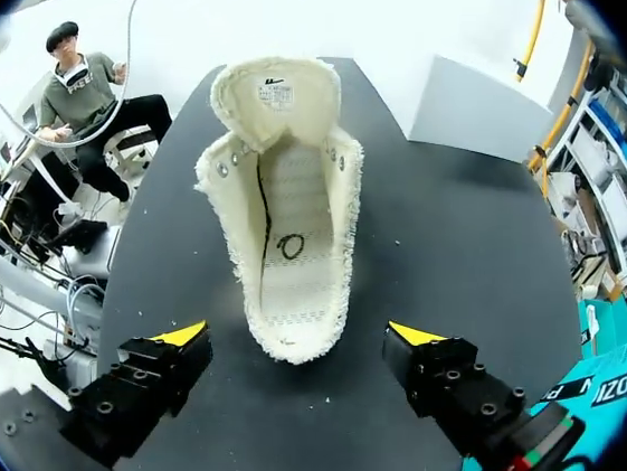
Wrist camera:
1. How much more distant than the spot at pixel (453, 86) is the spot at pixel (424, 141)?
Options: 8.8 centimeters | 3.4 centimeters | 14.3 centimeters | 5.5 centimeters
8.8 centimeters
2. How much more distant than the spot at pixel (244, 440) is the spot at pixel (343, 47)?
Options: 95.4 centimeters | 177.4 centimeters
95.4 centimeters
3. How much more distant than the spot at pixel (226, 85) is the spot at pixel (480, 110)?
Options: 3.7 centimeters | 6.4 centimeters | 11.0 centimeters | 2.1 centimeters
11.0 centimeters
